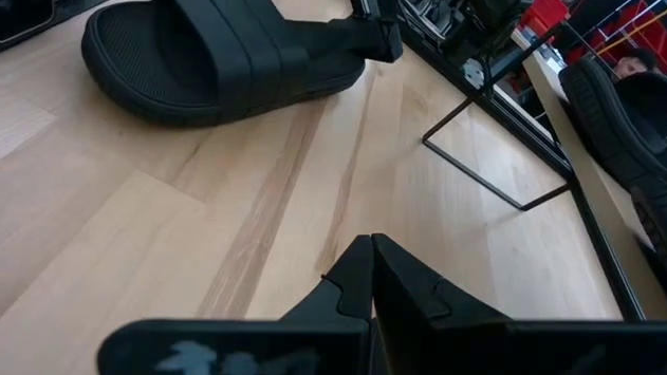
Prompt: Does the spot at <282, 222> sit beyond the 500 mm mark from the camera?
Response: no

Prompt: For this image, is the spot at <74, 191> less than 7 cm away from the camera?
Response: no

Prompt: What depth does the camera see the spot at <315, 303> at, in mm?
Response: Looks like 62 mm.

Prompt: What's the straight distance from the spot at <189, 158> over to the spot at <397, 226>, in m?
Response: My estimate is 0.178 m.

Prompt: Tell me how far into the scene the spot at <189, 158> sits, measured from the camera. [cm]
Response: The spot at <189, 158> sits about 21.8 cm away.

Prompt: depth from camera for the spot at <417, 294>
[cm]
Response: Somewhere near 6.5 cm.

